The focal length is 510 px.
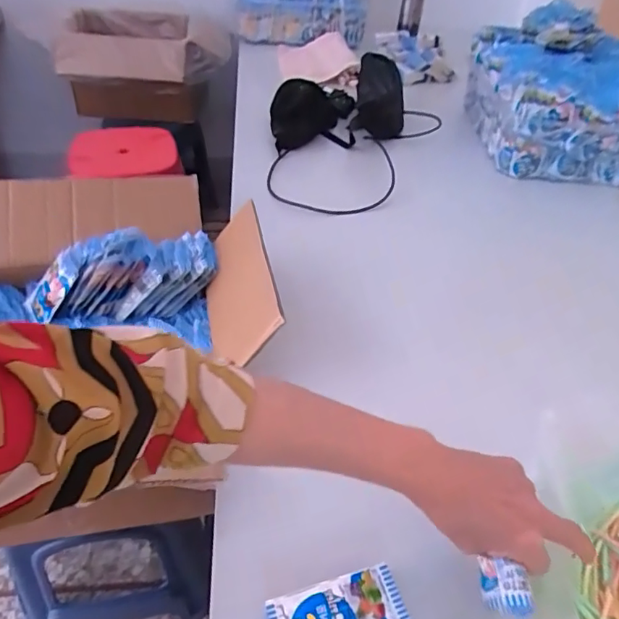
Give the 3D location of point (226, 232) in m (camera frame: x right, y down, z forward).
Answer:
(-0.114, -0.107, 0.700)

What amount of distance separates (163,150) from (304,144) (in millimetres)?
504

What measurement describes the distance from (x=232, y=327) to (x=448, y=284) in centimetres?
42.8

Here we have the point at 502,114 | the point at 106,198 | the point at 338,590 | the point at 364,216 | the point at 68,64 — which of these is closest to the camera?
the point at 338,590

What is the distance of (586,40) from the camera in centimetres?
100.4

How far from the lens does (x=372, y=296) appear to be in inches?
34.22

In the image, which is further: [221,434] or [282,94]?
[282,94]

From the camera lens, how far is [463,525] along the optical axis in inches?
15.03

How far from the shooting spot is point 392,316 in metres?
0.876

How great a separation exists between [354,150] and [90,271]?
636 mm

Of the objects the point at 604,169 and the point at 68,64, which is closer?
the point at 604,169

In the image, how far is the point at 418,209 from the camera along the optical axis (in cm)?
99.2

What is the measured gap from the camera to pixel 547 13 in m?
1.035

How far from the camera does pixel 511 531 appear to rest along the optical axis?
0.373m

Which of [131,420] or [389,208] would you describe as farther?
[389,208]

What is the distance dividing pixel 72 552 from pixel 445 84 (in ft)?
4.891

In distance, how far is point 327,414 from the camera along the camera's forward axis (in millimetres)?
381

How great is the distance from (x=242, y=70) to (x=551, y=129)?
83.9 cm

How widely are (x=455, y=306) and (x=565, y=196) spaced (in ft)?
1.222

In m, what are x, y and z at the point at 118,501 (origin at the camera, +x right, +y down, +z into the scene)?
(-0.257, 0.257, 0.694)

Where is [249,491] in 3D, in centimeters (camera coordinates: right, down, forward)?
(-5.7, 17.2, 49.0)

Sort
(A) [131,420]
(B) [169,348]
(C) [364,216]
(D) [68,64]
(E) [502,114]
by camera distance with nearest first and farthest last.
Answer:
(A) [131,420] → (B) [169,348] → (C) [364,216] → (E) [502,114] → (D) [68,64]

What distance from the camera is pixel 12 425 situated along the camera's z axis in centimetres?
24.0
